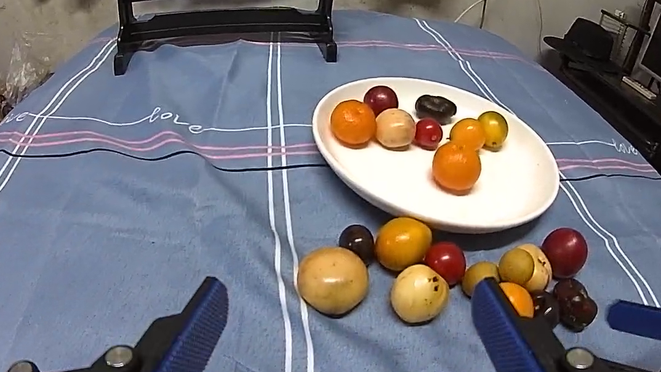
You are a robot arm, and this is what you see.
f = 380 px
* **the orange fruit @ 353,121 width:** 1.7 inches
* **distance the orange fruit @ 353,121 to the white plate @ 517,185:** 7.1 inches
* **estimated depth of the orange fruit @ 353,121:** 14.2 inches
